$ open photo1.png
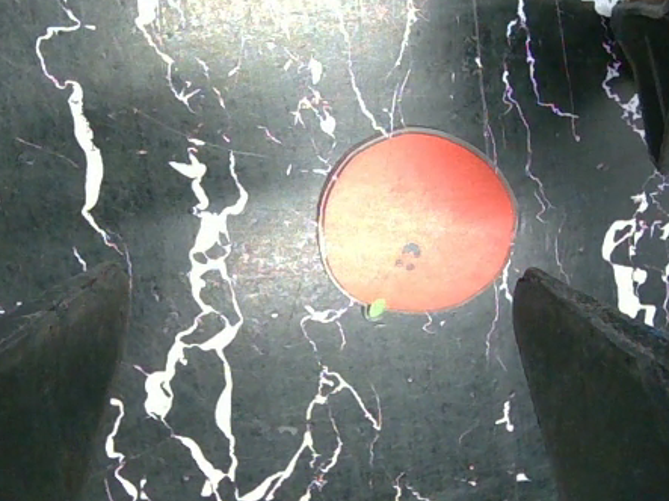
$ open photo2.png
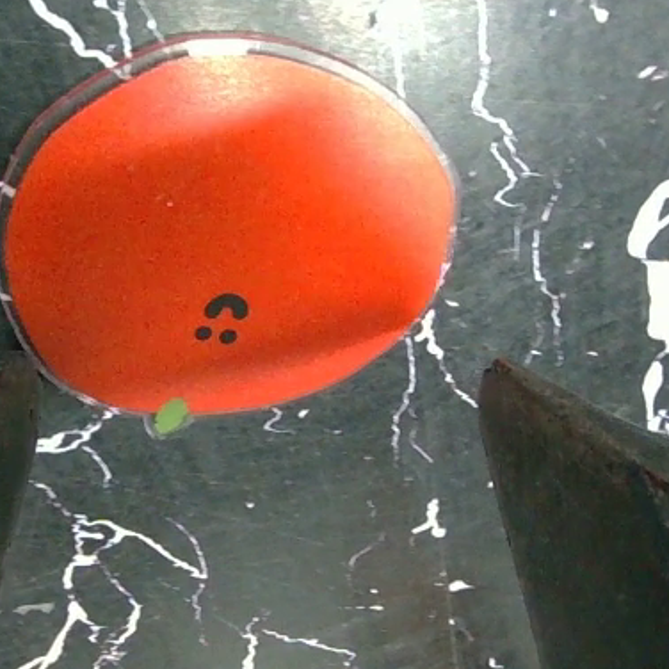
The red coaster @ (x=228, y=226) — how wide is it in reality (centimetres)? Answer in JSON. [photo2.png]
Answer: {"value_cm": 8.4}
